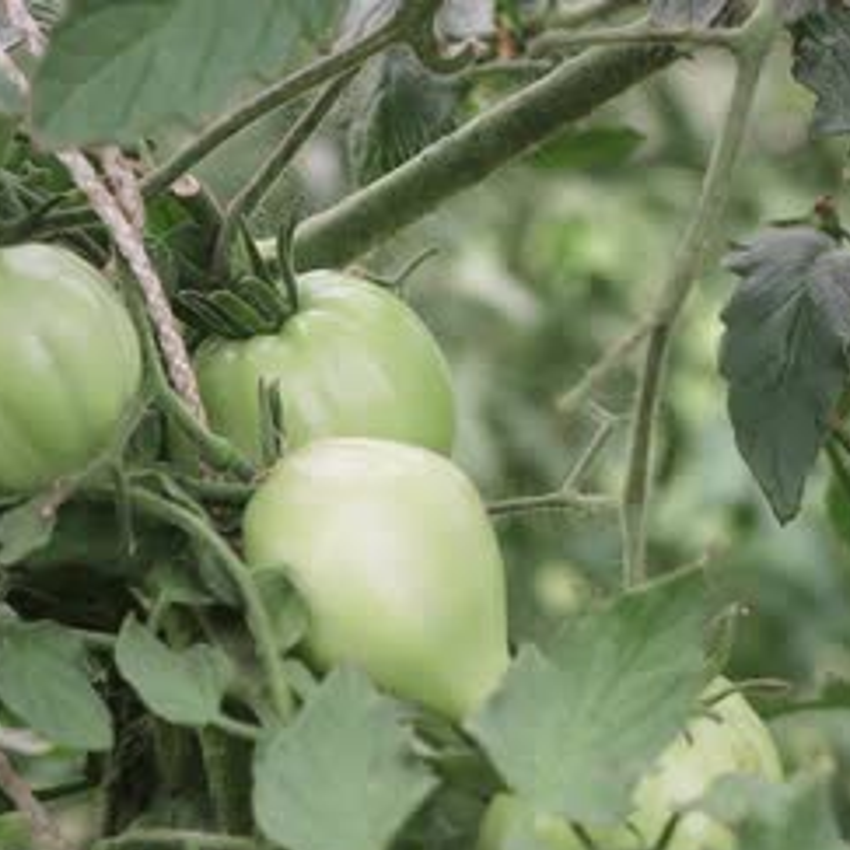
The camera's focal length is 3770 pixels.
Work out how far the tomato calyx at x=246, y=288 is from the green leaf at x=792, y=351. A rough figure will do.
8 inches

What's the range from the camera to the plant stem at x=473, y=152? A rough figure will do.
46 inches

